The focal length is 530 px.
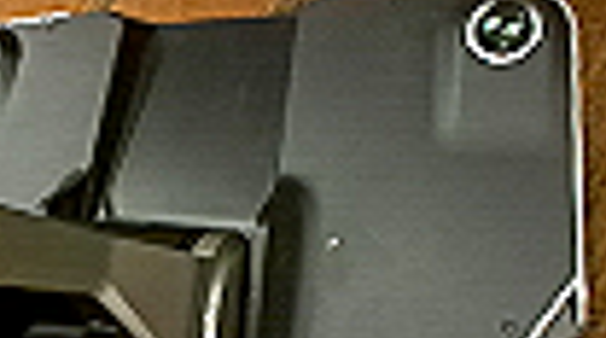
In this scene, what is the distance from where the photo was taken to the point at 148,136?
508mm

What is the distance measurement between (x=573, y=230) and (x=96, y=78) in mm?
442

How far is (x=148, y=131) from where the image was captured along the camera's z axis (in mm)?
510

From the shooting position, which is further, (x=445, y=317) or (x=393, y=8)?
(x=393, y=8)

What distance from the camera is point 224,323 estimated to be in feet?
1.201

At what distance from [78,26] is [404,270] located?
417mm

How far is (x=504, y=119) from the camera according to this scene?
0.408 metres

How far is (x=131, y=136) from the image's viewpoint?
51.3 centimetres

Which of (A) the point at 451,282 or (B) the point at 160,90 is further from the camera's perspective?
(B) the point at 160,90

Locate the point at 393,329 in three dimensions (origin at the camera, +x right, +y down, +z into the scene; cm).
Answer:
(6.4, 11.4, 37.1)

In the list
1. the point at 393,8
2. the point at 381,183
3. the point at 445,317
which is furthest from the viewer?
the point at 393,8

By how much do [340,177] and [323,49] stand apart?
4.59 inches

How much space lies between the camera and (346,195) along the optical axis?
0.411m

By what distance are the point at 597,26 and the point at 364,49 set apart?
386mm

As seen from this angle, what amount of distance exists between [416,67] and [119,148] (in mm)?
288

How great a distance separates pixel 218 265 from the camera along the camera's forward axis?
0.373 m

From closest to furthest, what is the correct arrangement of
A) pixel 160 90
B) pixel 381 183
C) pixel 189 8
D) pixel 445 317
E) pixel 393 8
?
pixel 445 317 < pixel 381 183 < pixel 393 8 < pixel 160 90 < pixel 189 8

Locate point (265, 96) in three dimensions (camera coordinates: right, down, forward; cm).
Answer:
(-3.6, -6.7, 49.4)

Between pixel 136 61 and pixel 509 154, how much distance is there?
1.202 feet

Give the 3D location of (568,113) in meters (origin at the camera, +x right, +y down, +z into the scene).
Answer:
(0.193, -0.040, 0.400)

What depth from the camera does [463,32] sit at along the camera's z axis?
1.420 ft

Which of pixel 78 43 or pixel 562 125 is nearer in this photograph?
pixel 562 125

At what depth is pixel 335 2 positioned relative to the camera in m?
0.470
